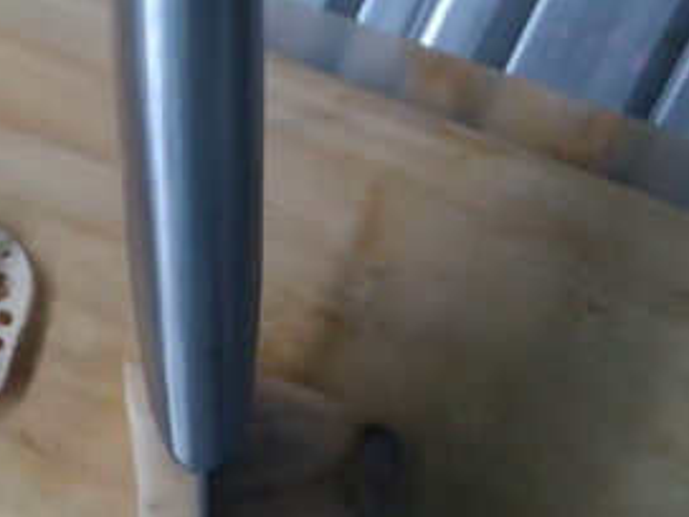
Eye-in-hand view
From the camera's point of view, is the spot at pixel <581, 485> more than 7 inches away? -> yes
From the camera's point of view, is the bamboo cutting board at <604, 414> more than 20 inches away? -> no
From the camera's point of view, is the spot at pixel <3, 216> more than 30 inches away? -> no
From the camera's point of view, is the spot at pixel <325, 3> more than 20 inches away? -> no
